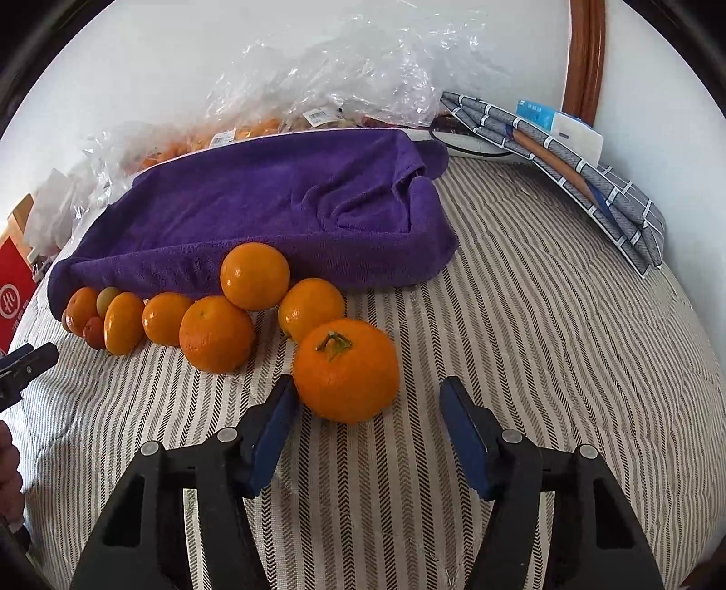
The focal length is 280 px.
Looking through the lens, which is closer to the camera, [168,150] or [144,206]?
[144,206]

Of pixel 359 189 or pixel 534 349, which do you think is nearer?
pixel 534 349

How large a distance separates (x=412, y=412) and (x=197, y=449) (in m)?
0.087

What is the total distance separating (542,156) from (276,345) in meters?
0.300

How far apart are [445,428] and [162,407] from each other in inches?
5.70

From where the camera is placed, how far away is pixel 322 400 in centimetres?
9.7

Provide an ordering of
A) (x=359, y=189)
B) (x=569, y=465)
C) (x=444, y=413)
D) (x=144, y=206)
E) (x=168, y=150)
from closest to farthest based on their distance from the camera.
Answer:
(x=569, y=465), (x=444, y=413), (x=359, y=189), (x=144, y=206), (x=168, y=150)

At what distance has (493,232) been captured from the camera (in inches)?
7.80

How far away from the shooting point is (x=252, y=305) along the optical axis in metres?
0.121

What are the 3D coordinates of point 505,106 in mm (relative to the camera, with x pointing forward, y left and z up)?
(346, -237, 350)

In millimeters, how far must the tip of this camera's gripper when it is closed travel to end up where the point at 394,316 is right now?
40

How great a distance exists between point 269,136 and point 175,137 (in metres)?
0.281

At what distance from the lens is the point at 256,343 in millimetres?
140

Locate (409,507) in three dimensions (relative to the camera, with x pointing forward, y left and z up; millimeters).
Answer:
(88, -16, -78)

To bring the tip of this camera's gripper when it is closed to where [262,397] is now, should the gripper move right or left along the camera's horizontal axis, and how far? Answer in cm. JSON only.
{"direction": "left", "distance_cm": 5.1}

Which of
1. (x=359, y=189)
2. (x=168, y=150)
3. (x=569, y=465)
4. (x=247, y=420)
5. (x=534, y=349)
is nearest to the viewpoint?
(x=569, y=465)

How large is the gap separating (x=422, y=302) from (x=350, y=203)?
0.100m

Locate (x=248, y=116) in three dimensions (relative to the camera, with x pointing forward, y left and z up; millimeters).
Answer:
(333, 188, 301)

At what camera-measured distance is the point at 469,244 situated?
0.188 meters

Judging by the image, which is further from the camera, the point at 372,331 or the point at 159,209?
the point at 159,209

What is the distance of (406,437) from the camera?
108mm

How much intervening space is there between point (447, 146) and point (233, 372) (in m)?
0.300

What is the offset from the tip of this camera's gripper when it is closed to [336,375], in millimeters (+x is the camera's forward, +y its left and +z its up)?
(-33, 12, 13)

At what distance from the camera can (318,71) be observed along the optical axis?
301mm

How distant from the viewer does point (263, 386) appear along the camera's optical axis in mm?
124

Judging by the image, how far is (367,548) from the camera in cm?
7.9

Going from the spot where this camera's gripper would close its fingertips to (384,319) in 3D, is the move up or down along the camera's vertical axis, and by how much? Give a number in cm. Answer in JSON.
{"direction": "up", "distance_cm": 3.1}
